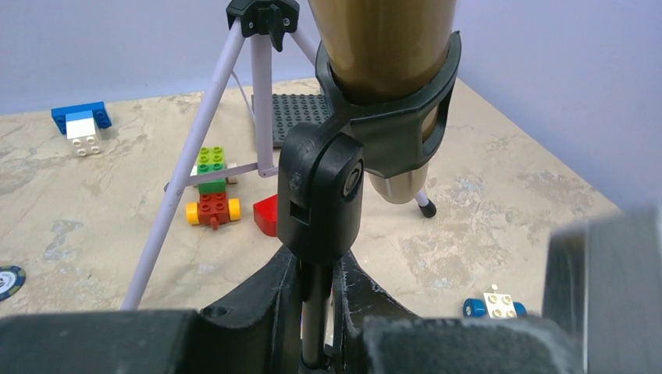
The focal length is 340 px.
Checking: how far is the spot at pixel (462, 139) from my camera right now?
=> 0.607 m
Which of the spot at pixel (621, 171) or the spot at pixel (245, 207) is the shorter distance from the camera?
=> the spot at pixel (245, 207)
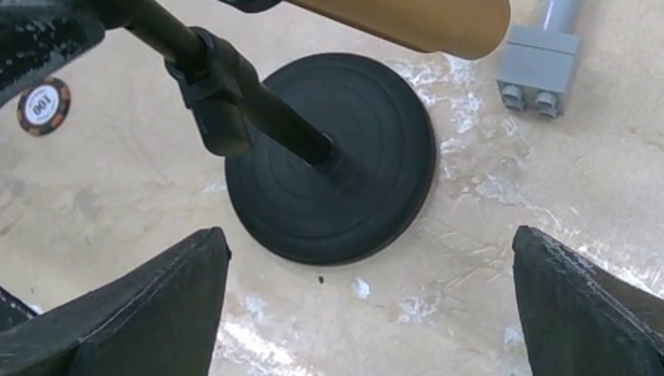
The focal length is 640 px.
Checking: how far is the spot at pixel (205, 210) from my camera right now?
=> 0.369 m
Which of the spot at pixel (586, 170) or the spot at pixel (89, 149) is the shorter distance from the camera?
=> the spot at pixel (586, 170)
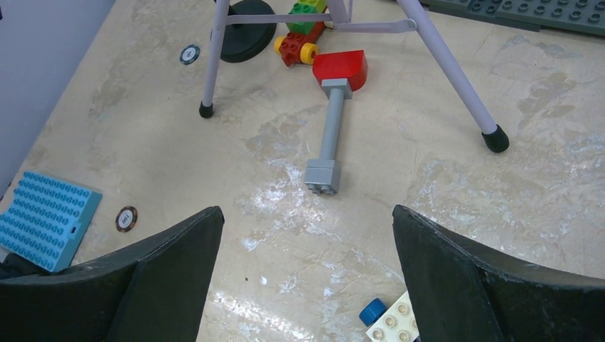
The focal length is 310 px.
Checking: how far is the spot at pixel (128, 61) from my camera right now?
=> 0.591 m
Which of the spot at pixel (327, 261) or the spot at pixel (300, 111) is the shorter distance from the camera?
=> the spot at pixel (327, 261)
